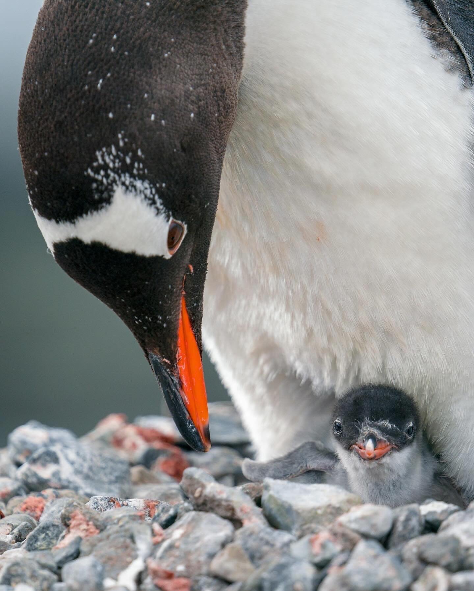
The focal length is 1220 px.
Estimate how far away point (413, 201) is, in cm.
44.5
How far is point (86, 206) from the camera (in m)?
0.390
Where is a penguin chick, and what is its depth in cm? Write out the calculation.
Pixel: (368, 452)
Edge pixels: (246, 460), (439, 461)
Apparent span = √((439 - 246)² + (461 - 460)²) = 193 px
True span ≈ 7.5 cm
Distance from the camera = focal length × true span / apparent span = 1220 × 7.5 / 193 = 47.4 cm
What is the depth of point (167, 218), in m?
0.405
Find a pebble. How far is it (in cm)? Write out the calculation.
Pixel: (75, 470)
Edge pixels: (21, 466), (129, 476)
Apparent span = √((129 - 21)² + (476 - 466)²) = 108 px
True span ≈ 4.9 cm
Distance from the camera = focal length × true span / apparent span = 1220 × 4.9 / 108 = 55.4 cm
